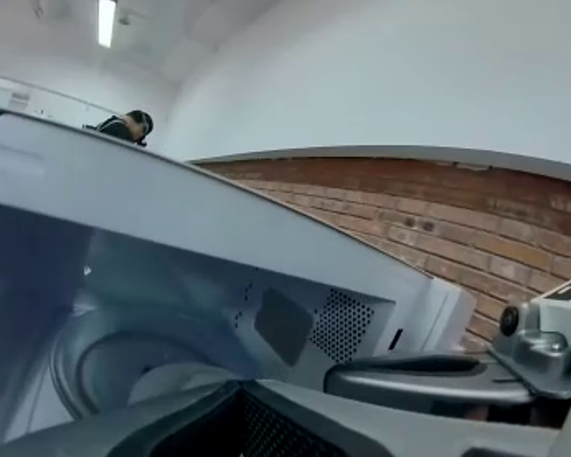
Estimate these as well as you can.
Point 254,66 vs point 393,350: is the first one nearer the camera?
No.
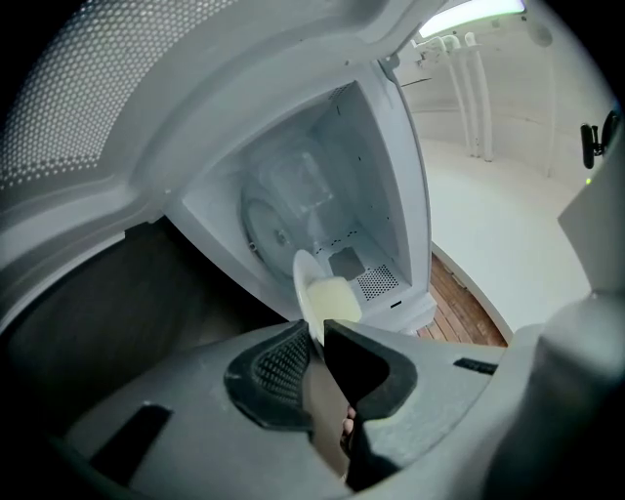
Point 408,286 vs point 208,160: is the first one nearer the camera?
No.
